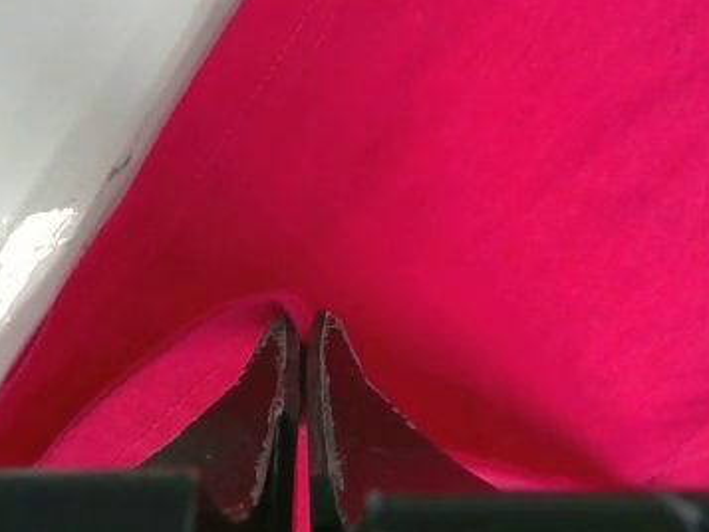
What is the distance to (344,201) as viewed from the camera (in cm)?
19.3

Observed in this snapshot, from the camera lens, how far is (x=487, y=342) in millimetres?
245

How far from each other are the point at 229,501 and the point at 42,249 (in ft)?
0.363

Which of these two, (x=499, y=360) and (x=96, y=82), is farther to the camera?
(x=499, y=360)

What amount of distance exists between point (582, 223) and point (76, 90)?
0.156 m

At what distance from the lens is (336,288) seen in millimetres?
204

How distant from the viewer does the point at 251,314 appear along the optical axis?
19.3cm

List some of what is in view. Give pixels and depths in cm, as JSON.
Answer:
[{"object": "cloth", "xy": [561, 118], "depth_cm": 21.7}]

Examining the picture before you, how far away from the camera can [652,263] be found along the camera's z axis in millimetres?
267

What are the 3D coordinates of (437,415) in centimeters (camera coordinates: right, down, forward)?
(2.6, 4.7, 24.7)

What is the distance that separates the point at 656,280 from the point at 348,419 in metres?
0.207

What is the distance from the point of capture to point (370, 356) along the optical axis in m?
0.221

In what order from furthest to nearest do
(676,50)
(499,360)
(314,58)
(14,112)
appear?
1. (499,360)
2. (676,50)
3. (314,58)
4. (14,112)

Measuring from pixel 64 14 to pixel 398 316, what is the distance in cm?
11.9

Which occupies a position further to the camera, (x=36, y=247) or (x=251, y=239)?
(x=251, y=239)

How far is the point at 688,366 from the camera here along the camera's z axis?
0.312 metres

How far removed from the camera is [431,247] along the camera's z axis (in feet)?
0.705

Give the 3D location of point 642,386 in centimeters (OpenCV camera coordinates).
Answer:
(10.9, 4.5, 30.2)
